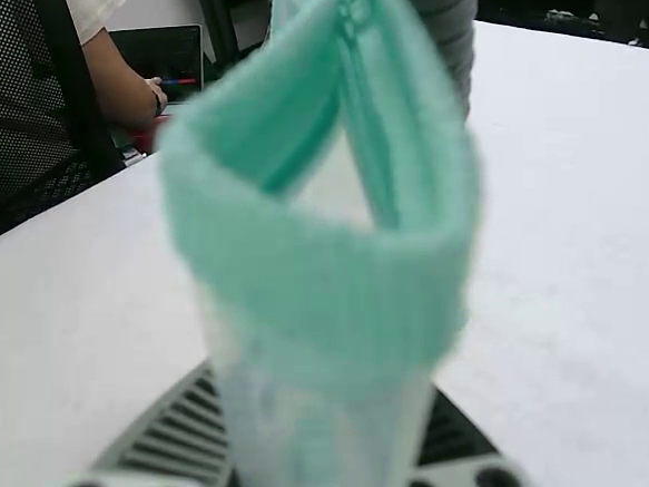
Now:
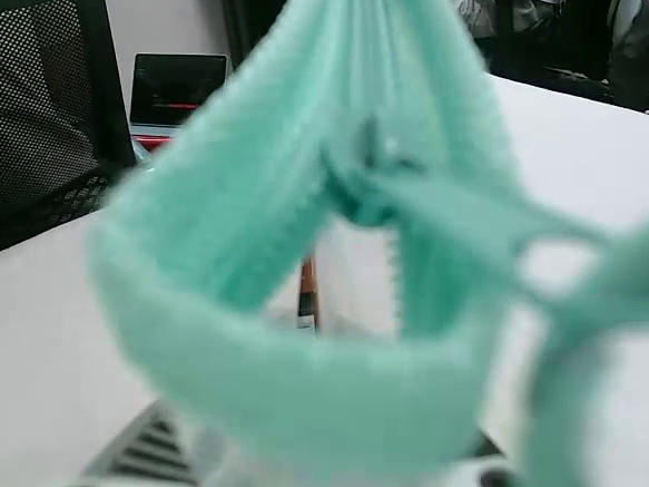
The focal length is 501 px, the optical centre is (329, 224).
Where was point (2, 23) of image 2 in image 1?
out of view
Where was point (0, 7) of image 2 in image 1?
out of view
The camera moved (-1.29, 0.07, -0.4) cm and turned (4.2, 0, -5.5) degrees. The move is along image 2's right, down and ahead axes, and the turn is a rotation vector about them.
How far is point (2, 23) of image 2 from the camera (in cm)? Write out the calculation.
Same point in image 1: out of view, so can't triangulate
Estimated depth: about 46.0 cm
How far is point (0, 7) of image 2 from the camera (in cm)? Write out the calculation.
Same point in image 1: out of view, so can't triangulate
Estimated depth: about 45.5 cm
